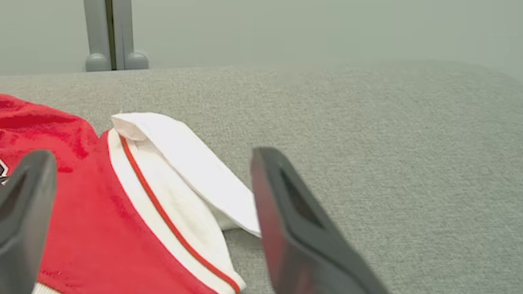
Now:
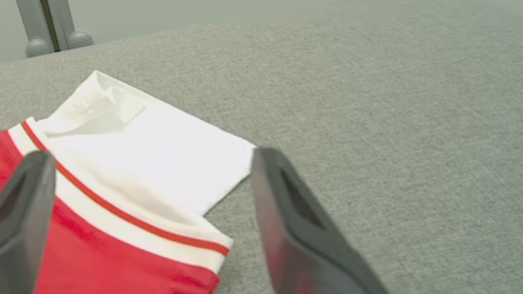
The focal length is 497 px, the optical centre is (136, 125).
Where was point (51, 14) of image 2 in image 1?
[115, 33]
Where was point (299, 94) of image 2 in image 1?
[350, 141]
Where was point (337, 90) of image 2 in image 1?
[384, 143]
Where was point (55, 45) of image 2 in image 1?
[113, 61]
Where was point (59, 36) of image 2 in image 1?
[118, 54]
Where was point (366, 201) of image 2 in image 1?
[402, 238]
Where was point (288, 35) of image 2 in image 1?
[342, 87]
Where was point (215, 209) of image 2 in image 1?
hidden
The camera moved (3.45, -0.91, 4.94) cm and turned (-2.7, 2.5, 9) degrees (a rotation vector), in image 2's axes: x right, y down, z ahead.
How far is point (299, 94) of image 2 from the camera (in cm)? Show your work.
In image 1: (350, 141)
Lens distortion: small
Corrected for the turn = (350, 141) rotated by (2.7, -2.5, -9) degrees = (323, 86)
Parallax in x = 323 − 299 = 24 px
Pixels from centre = 323 − 136 = 187 px
Depth = (focal length × move right − pixels from centre × move ahead) ÷ parallax = (497 × 3.45 − 187 × 4.94) ÷ 24 = (1714.65 − 923.78) ÷ 24 = 790.87 ÷ 24 = 33.0 cm
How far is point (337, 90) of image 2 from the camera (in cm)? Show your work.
In image 1: (384, 143)
Lens distortion: small
Corrected for the turn = (384, 143) rotated by (2.7, -2.5, -9) degrees = (356, 83)
Parallax in x = 356 − 337 = 19 px
Pixels from centre = 356 − 136 = 220 px
Depth = (focal length × move right − pixels from centre × move ahead) ÷ parallax = (497 × 3.45 − 220 × 4.94) ÷ 19 = (1714.65 − 1086.8) ÷ 19 = 627.85 ÷ 19 = 33.0 cm
